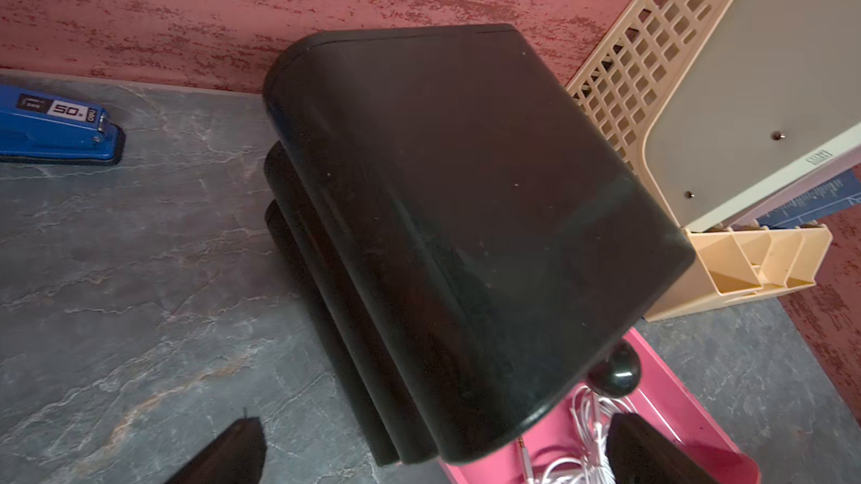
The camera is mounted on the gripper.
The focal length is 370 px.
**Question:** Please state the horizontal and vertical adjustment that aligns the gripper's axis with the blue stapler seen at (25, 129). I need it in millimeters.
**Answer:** Go 293 mm to the left and 29 mm up.

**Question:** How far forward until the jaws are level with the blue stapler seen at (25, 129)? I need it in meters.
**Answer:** Approx. 0.198 m.

